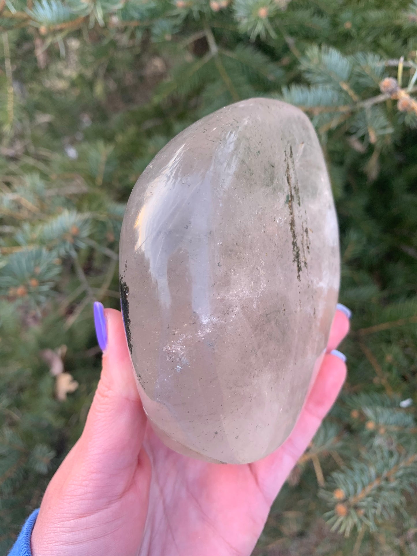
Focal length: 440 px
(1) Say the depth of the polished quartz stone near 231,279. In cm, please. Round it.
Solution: 15 cm
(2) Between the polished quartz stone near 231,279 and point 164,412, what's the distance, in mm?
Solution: 51 mm
